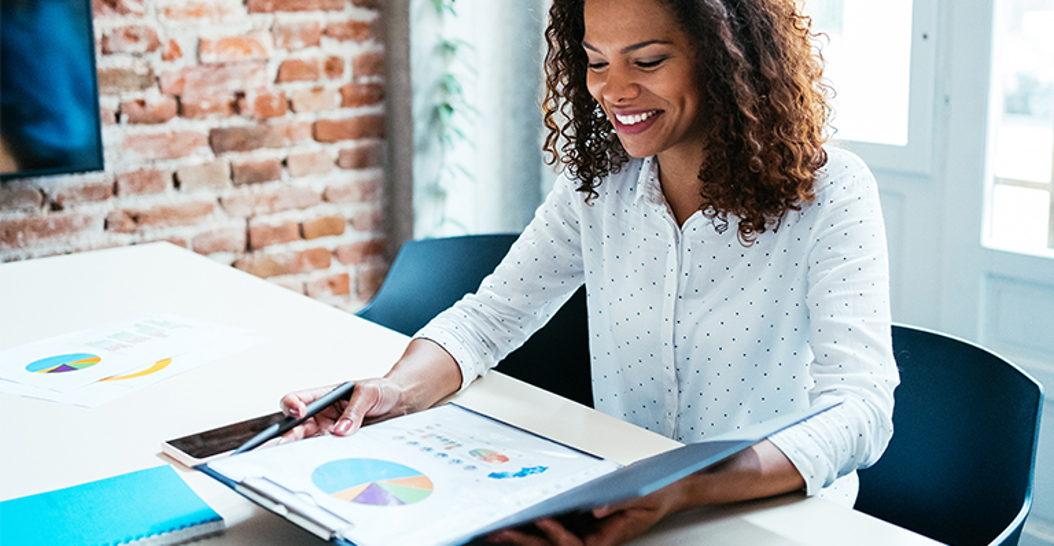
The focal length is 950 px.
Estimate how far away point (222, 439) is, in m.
1.012
